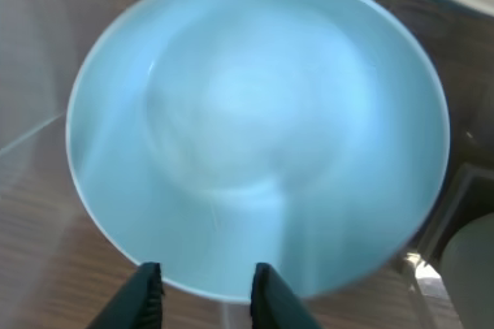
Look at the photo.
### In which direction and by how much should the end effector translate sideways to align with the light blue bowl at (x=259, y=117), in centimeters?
right by 2.2 centimeters

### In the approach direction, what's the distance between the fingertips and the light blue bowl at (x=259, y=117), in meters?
0.099 meters

